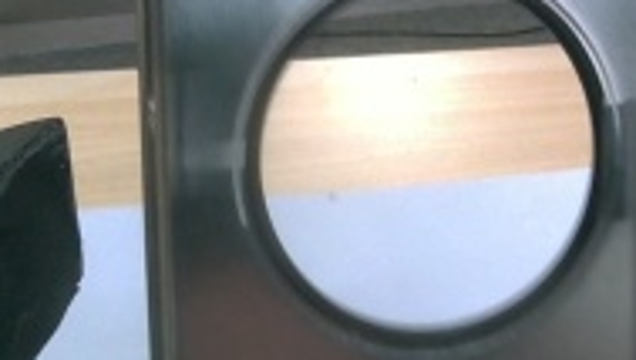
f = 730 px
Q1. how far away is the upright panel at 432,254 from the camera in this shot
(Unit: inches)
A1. About 9.1 inches.

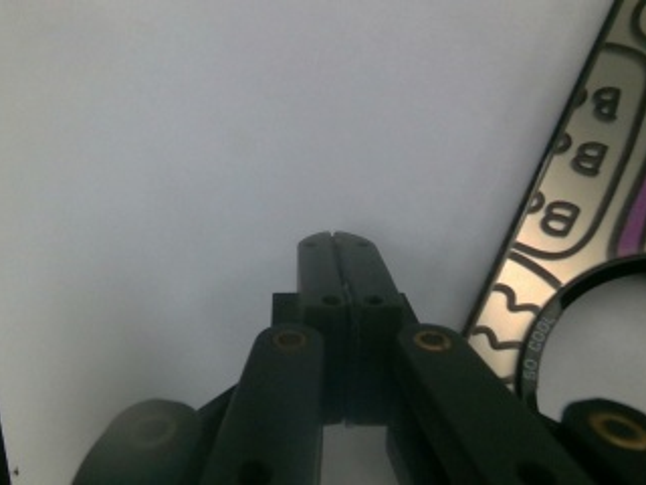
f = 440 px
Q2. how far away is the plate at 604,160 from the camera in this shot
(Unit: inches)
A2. About 3.9 inches.

